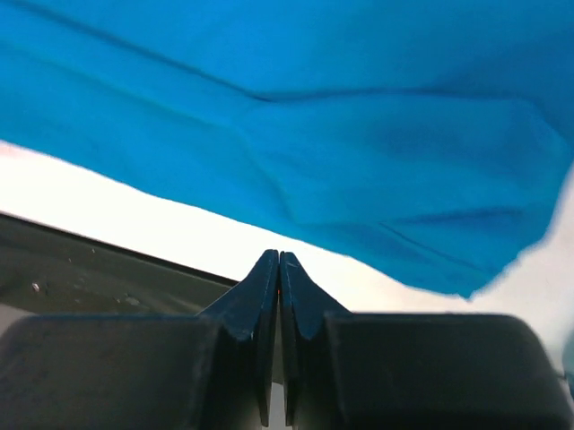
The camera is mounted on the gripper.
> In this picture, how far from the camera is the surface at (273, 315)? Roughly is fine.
8 cm
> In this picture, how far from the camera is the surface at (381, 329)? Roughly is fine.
3 cm
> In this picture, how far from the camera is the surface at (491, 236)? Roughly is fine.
22 cm
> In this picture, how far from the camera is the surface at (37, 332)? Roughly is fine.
3 cm
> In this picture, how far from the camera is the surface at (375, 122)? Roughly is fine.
21 cm
